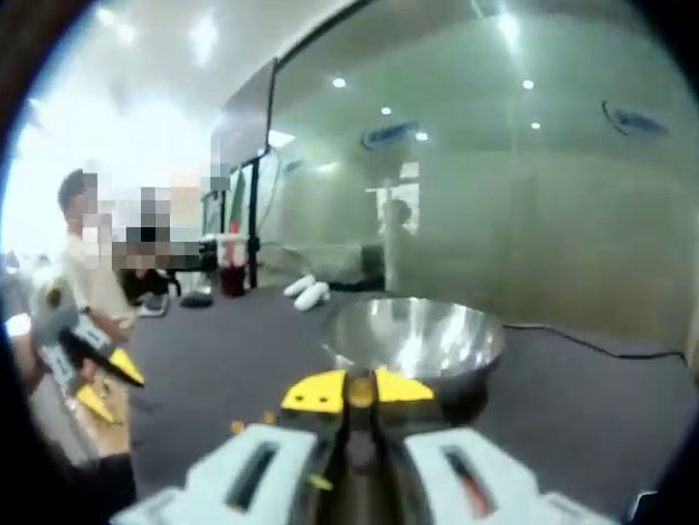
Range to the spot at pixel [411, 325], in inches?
12.0 in.

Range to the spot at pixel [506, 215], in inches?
19.0 in.

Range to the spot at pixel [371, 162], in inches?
30.9 in.

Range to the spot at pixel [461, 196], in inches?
22.4 in.

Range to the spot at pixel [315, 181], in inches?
40.4 in.

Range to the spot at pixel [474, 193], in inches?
21.2 in.

